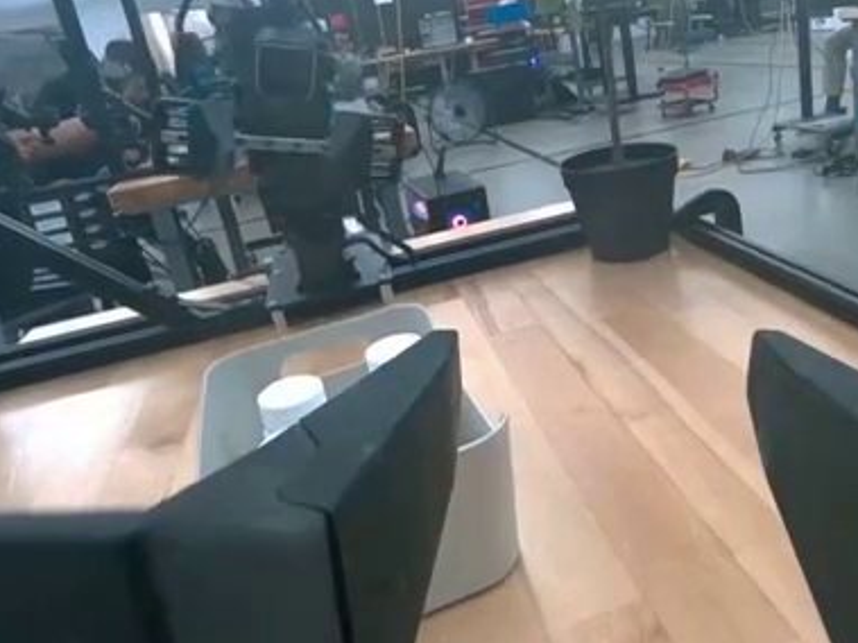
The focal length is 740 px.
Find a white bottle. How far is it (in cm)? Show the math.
Location: (293, 395)
Opposite edges: (261, 417), (320, 379)
Size in the image = √((320 - 261)² + (417 - 379)²) = 70 px
Actual size ≈ 3.7 cm
Distance from the camera = focal length × actual size / size in the image = 740 × 3.7 / 70 = 39.1 cm
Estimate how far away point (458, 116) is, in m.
4.929
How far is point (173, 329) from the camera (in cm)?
71.6
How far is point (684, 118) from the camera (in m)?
5.247
